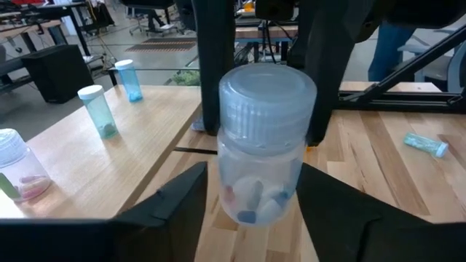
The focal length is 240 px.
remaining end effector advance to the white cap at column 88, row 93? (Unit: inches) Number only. 6.8
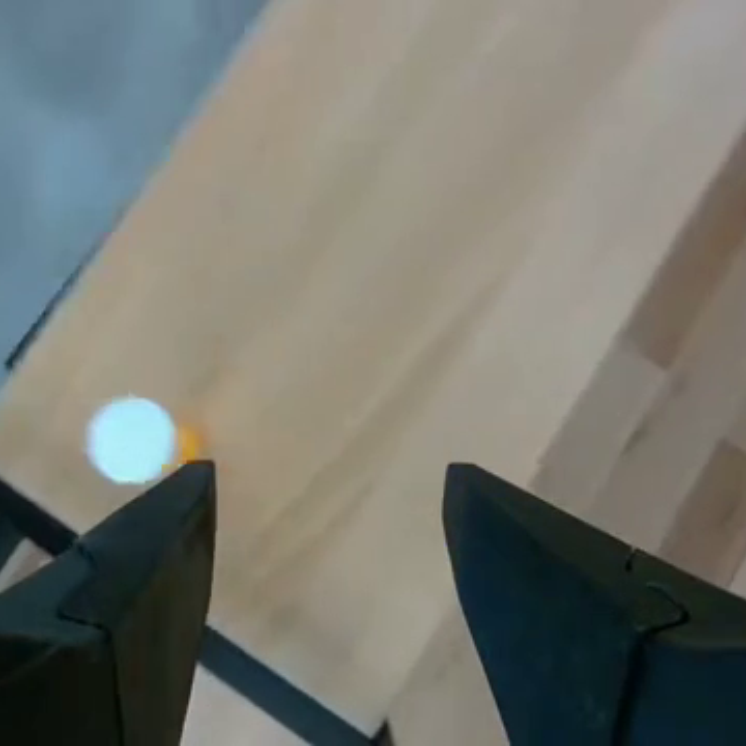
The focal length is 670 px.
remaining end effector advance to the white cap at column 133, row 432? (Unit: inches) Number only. 3.6
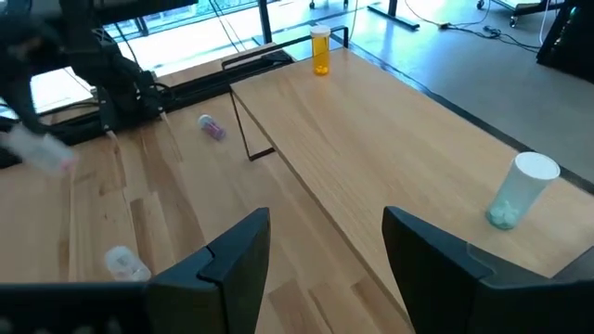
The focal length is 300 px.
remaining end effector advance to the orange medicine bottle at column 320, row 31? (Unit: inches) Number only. 13.0
